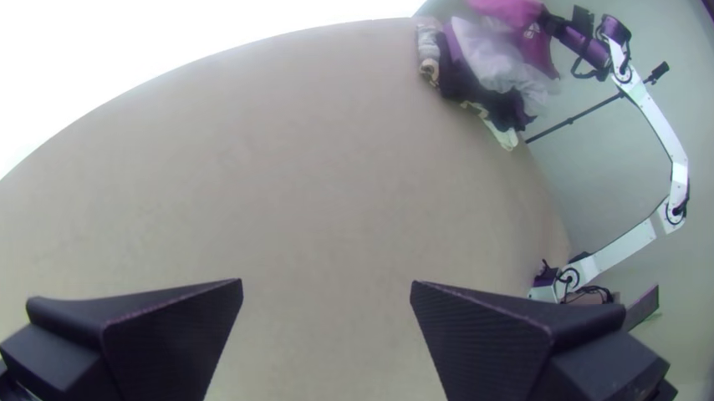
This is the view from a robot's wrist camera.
Q1. Is distance camera to the point at (505, 254) smaller than 300 mm?
[a] Yes [b] No
A1. [b] No

Q2. How far away from the viewer does the point at (332, 40) sit?
[a] 443 mm [b] 963 mm
A2. [a] 443 mm

Q3. Could you work out the distance between the point at (302, 110) and the point at (505, 254)?
[a] 438 mm [b] 308 mm
A3. [a] 438 mm

Q4. Depth to the point at (414, 11), please.
[a] 266 mm [b] 937 mm [c] 499 mm
A4. [b] 937 mm

Q5. The point at (414, 11) from the point at (132, 122), distance?
[a] 602 mm [b] 1059 mm
A5. [b] 1059 mm

Q6. Tell me which of the point at (302, 110) and the point at (181, 305) sits nearer to the lens.
[a] the point at (302, 110) [b] the point at (181, 305)
A6. [b] the point at (181, 305)

Q7. what depth is the point at (132, 122) at
[a] 126 mm [b] 263 mm
A7. [b] 263 mm

Q8. What's the length of the vector from the point at (332, 40) to the point at (181, 305)?
[a] 251 mm [b] 489 mm [c] 1860 mm [d] 953 mm
A8. [b] 489 mm

